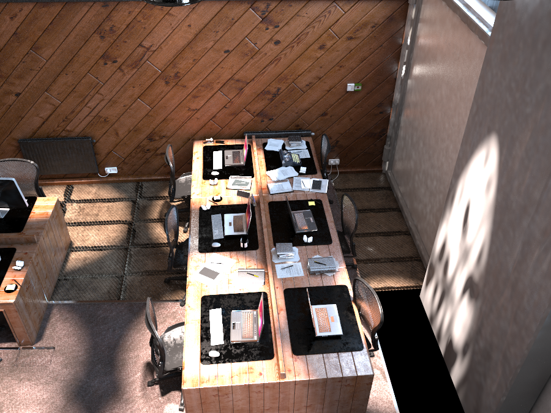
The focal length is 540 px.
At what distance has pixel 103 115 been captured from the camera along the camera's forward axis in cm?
772

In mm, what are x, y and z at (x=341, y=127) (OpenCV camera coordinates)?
(1002, -1190, 8181)

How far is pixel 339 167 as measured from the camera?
864 cm

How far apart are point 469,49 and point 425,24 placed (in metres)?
1.36

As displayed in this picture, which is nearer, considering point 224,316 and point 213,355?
point 213,355

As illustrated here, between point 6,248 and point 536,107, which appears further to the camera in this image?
point 6,248

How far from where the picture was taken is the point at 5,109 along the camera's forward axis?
7530 mm

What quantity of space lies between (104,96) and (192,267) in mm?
3062

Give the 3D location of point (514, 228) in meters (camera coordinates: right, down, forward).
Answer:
(1.87, 0.17, 4.21)

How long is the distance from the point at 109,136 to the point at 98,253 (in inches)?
71.0

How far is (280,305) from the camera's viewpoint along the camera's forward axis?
5.54 m

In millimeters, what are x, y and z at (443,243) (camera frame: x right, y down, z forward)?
(1763, 386, 5664)

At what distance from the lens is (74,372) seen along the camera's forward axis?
575 cm

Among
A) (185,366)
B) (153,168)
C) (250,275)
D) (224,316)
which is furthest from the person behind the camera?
(153,168)

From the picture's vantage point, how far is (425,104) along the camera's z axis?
273 inches

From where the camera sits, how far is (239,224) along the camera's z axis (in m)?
6.45

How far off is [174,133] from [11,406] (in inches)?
164

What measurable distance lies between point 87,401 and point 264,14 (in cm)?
501

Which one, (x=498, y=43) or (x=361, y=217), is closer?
(x=498, y=43)

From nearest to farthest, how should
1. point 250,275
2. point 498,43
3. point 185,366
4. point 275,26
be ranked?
point 498,43 < point 185,366 < point 250,275 < point 275,26

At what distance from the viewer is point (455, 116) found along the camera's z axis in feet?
19.8

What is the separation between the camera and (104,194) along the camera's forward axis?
813 cm

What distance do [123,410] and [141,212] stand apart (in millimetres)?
3137
